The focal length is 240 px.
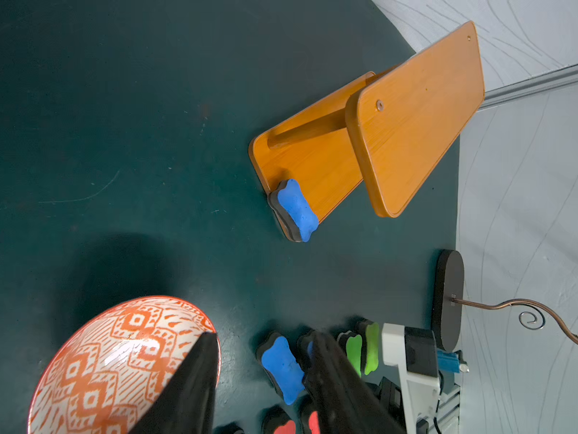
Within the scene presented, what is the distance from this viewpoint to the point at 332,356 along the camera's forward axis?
0.083 metres

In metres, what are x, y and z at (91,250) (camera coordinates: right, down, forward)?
(-0.158, 0.025, 0.180)

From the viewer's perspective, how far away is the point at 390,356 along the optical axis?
0.860ft

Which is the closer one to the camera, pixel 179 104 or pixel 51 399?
pixel 51 399

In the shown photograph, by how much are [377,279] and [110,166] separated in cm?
41.8

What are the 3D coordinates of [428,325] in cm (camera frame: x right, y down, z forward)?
(30.5, 22.5, 57.6)

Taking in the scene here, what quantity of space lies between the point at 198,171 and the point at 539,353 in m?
0.798

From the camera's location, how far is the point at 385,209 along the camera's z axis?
187mm

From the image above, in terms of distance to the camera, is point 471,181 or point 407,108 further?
point 471,181

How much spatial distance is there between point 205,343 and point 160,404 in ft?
0.083

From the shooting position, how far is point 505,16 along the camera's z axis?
0.470 metres

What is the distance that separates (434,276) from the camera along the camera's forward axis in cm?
59.8

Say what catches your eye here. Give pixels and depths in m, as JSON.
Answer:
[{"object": "orange shelf", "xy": [411, 113], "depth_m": 0.206}]

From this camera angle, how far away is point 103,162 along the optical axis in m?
0.184

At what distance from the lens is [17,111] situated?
0.493 ft

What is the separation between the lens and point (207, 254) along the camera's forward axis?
0.795ft

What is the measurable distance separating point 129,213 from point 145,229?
0.062ft

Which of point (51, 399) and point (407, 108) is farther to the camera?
point (407, 108)
